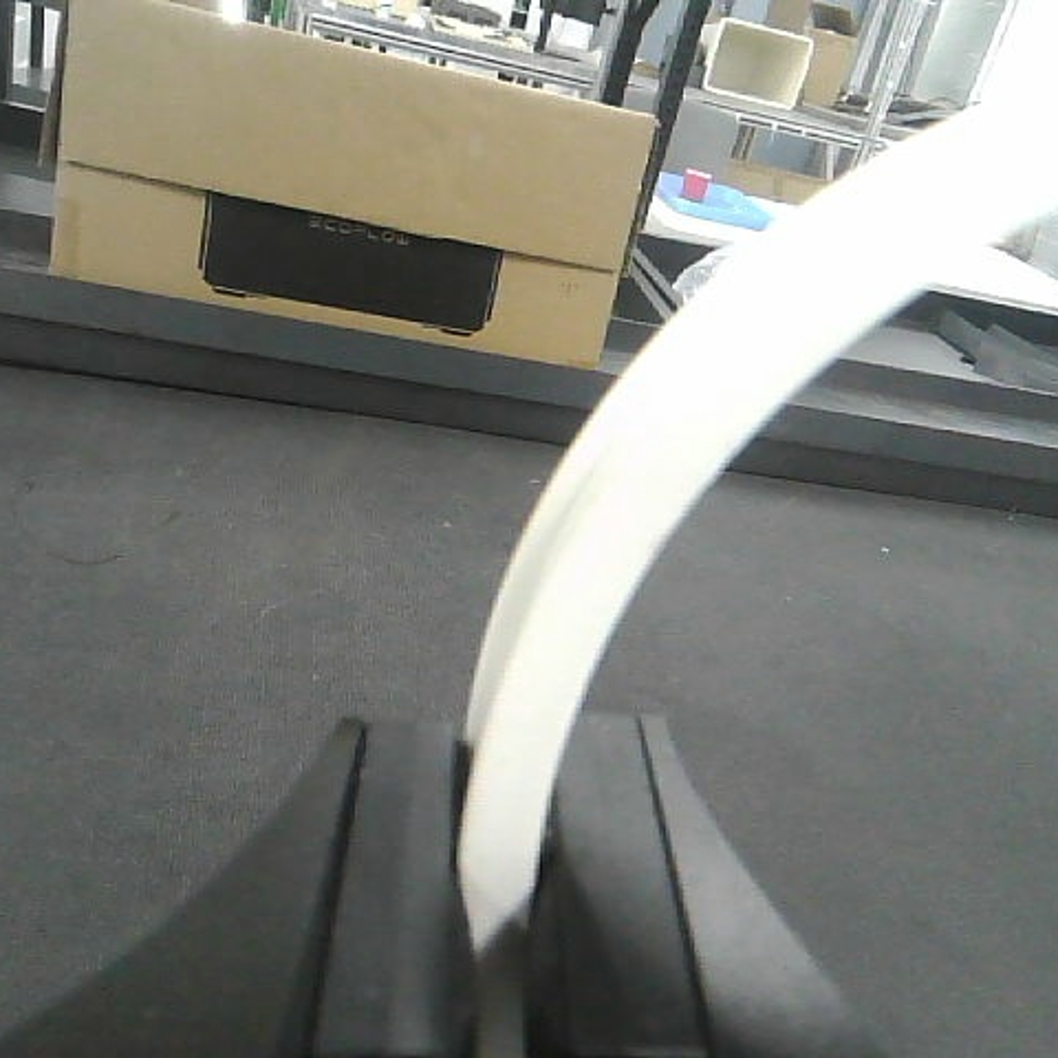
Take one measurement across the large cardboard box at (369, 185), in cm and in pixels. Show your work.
Actual size ≈ 45.7 cm
Endpoints: (62, 130), (628, 232)
Size in the image = √((628 - 62)² + (232 - 130)²) = 575 px
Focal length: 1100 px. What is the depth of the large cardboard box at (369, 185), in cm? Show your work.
Depth = focal length × actual size / size in the image = 1100 × 45.7 / 575 = 87.4 cm
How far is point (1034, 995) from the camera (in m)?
0.54
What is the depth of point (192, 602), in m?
0.67
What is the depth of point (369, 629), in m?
0.68
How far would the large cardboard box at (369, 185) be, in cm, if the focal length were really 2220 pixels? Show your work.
Depth = focal length × actual size / size in the image = 2220 × 45.7 / 575 = 176.4 cm
